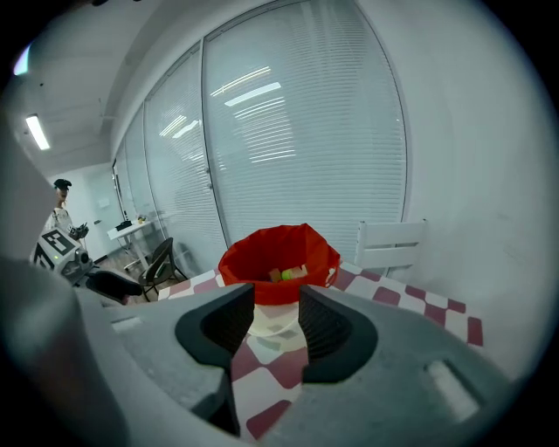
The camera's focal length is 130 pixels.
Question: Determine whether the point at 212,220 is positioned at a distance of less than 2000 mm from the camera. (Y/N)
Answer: Y.

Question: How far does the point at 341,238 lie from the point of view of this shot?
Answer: Approximately 65.1 cm.

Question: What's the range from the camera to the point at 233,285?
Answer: Approximately 9.7 cm.

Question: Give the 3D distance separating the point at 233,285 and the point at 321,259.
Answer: Approximately 13.6 cm.

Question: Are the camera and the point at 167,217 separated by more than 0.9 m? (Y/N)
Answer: Y.

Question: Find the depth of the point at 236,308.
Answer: Approximately 7.4 cm.

